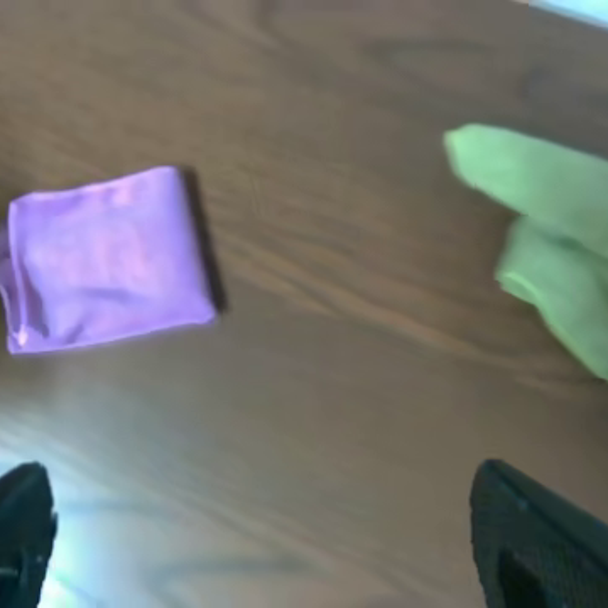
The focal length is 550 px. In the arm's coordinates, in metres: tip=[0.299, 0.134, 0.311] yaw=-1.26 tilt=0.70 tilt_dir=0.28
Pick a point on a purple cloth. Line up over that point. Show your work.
Purple cloth: pixel (98, 276)
Spot straight below the gripper: (243, 465)
Gap right in the image ≈ -0.115 m
Gap up in the image ≈ 0.141 m
Image right, in the arm's axes = (cos(yaw), sin(yaw)) = (cos(-1.26), sin(-1.26)) = (0.306, -0.952)
Image up, in the arm's axes = (-sin(yaw), cos(yaw)) = (0.952, 0.306)
Move = gap right · image right + gap up · image up = -0.115 · (0.306, -0.952) + 0.141 · (0.952, 0.306) = (0.099, 0.153) m
Target = tip + move = (0.299, 0.134) + (0.099, 0.153) = (0.398, 0.287) m
Distance to move = √(0.099² + 0.153²) = 0.182 m
Lined up before moving (within 0.02 m)? 0.182 ≥ 0.02, so no
